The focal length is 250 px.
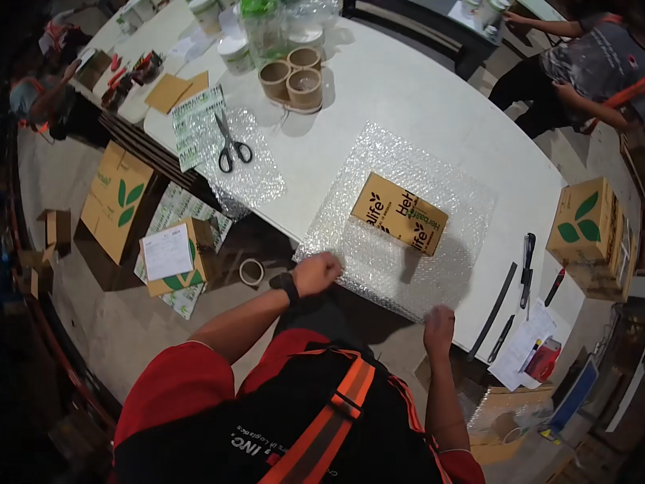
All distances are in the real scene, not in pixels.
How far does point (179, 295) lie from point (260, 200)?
22.23 inches

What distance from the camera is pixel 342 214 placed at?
59.4cm

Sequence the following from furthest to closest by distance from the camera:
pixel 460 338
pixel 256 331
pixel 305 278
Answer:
pixel 460 338
pixel 305 278
pixel 256 331

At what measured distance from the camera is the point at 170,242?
699mm

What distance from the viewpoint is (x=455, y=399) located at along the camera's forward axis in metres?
0.379

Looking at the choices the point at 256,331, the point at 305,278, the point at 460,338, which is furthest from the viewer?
the point at 460,338

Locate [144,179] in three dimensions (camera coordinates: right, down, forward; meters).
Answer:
(-0.713, -0.246, 0.778)

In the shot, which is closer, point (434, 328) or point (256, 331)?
point (256, 331)

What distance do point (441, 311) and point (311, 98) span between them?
0.624 m

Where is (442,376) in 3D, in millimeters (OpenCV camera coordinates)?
(251, 285, 422)

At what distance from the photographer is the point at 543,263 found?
592mm

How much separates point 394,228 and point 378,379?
0.954 ft

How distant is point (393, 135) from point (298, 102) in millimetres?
269

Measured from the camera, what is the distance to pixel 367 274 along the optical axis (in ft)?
1.928

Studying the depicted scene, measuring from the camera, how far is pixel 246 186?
60.8cm

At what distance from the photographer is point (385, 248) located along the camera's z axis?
59.0 cm

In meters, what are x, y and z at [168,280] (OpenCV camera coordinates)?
(-0.521, 0.128, 0.712)

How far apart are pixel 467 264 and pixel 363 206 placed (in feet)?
1.142

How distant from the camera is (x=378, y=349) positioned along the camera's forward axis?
4.151ft

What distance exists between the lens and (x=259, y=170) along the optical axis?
61.0 centimetres

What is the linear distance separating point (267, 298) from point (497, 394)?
2.801 ft

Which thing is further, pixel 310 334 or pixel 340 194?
pixel 340 194
